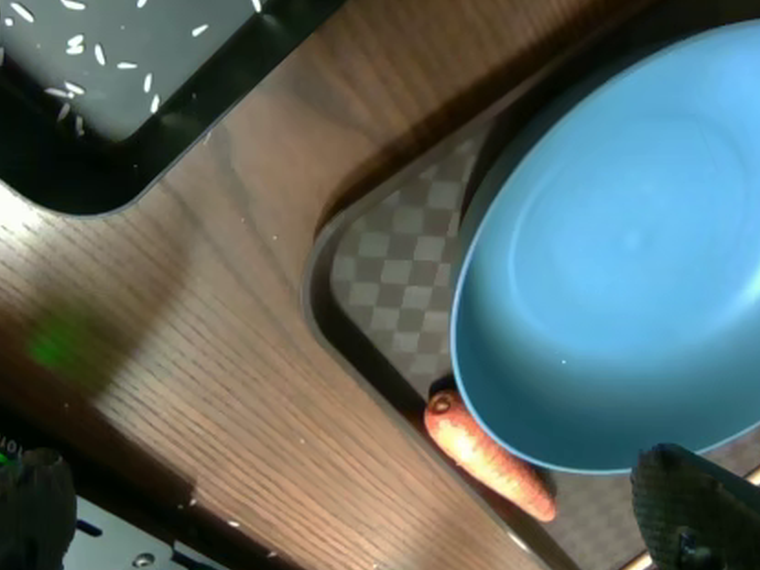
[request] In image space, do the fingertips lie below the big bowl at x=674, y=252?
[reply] Yes.
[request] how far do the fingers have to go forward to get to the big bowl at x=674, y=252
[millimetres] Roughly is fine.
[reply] ~184 mm.
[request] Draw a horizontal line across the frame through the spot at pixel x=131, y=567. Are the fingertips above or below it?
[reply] Above.
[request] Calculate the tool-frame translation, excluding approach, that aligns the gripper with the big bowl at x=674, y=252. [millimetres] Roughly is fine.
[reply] Right 155 mm, then down 44 mm.
